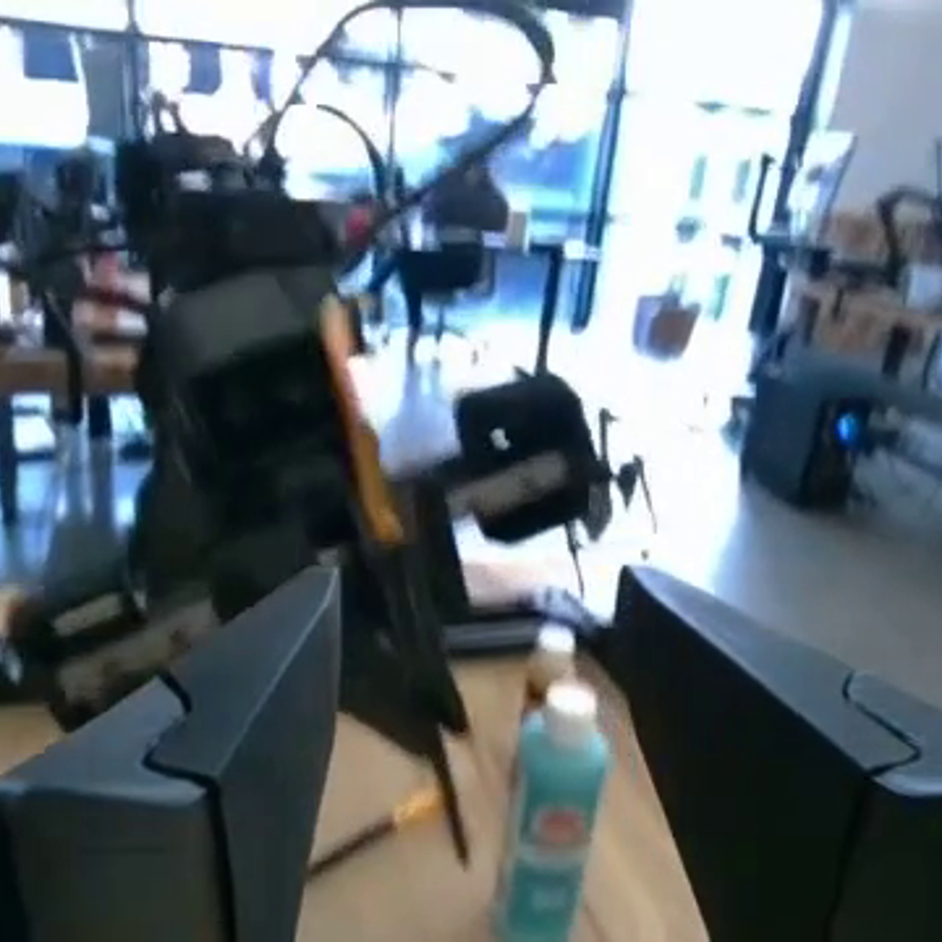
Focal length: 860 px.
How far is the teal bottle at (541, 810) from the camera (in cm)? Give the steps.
Real size ≈ 4.4 cm
Opposite edges: (512, 806), (595, 819)
Apparent size = √((595 − 512)² + (819 − 806)²) = 84 px
Depth = focal length × real size ÷ apparent size = 860 × 4.4 ÷ 84 = 45.0 cm
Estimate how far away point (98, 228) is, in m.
1.70
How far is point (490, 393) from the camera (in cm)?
27.3
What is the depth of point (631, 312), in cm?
499.1
